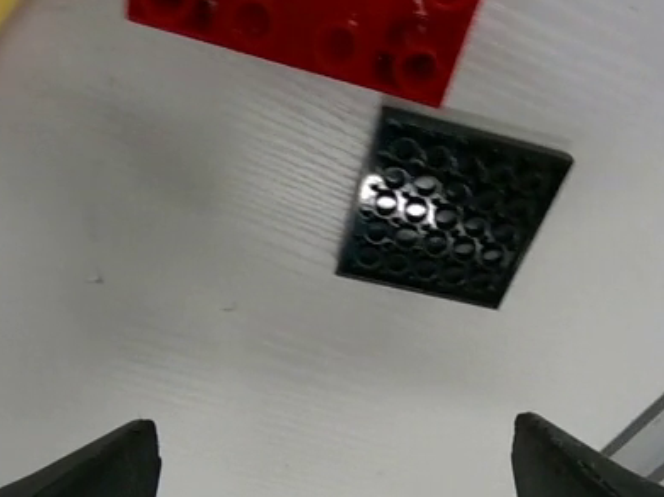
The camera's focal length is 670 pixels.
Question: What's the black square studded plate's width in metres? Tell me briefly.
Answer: Something like 0.049 m.

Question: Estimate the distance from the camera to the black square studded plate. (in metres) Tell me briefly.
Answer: It's roughly 0.172 m from the lens.

